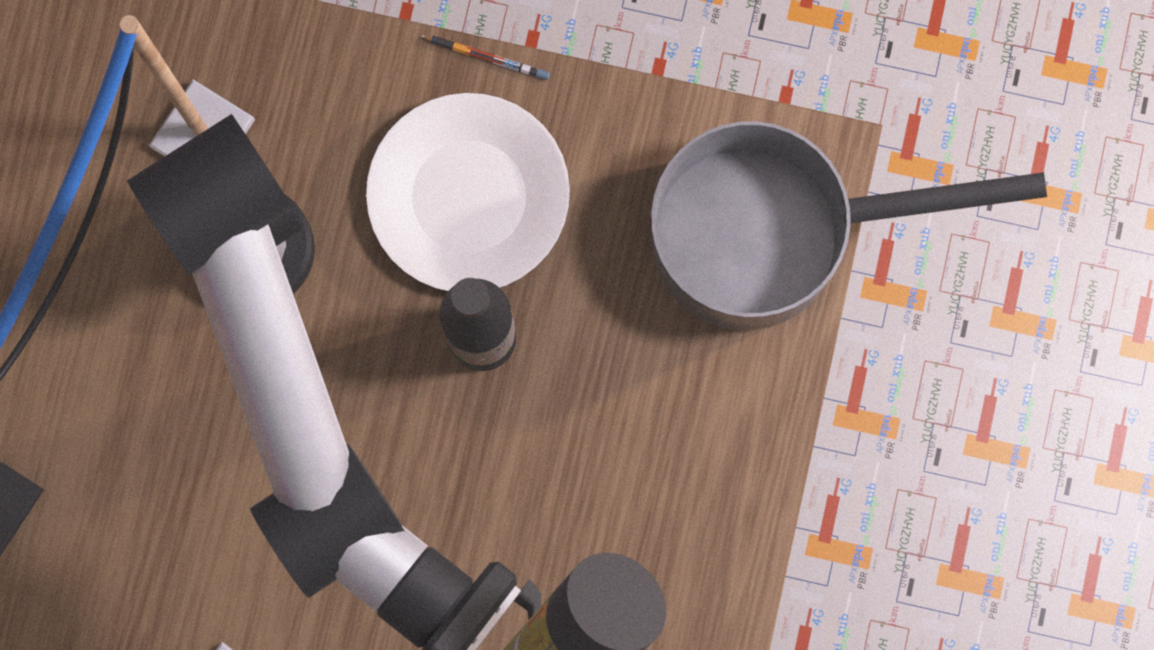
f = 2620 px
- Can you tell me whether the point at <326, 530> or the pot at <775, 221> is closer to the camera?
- The point at <326, 530> is nearer.
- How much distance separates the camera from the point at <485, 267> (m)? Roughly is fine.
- 2.3m from the camera.
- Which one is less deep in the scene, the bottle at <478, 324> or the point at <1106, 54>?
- The bottle at <478, 324>.
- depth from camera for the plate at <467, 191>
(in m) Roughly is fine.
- Looks like 2.3m.
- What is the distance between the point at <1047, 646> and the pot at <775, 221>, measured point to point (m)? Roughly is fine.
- It comes to 1.0m.
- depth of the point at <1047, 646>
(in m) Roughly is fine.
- About 3.2m.
